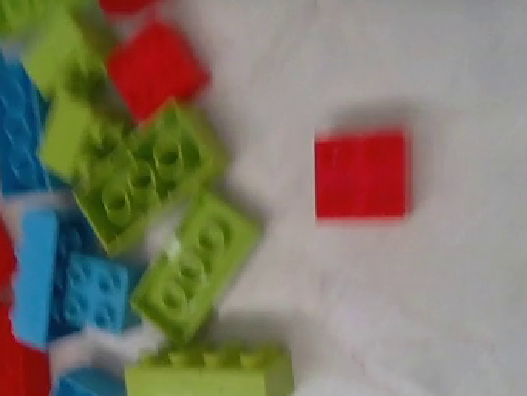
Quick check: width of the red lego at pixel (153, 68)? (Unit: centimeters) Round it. Best guess: 3 centimeters.
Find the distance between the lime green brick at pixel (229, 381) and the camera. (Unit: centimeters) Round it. Looks like 24 centimeters.
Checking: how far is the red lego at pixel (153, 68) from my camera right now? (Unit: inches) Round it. The red lego at pixel (153, 68) sits about 10 inches away.
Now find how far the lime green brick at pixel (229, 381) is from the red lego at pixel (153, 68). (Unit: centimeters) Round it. Roughly 13 centimeters in a straight line.
